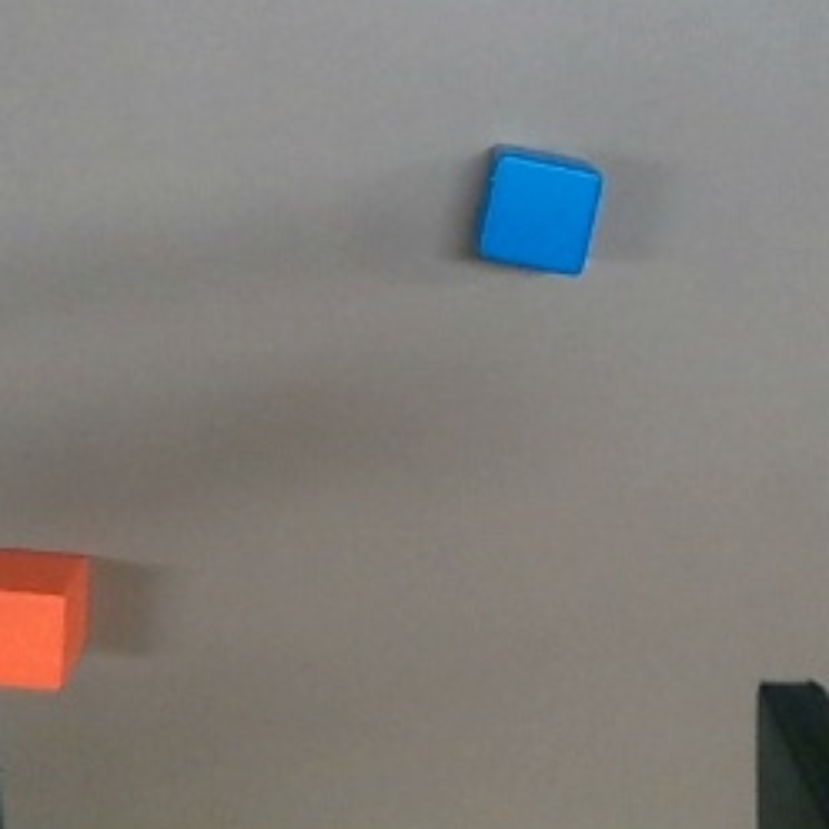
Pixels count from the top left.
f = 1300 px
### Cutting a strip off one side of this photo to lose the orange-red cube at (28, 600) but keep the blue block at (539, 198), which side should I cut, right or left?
left

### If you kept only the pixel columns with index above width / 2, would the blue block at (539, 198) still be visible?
yes

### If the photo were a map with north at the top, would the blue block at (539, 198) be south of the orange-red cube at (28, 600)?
no

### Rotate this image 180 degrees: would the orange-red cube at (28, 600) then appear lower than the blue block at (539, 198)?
no

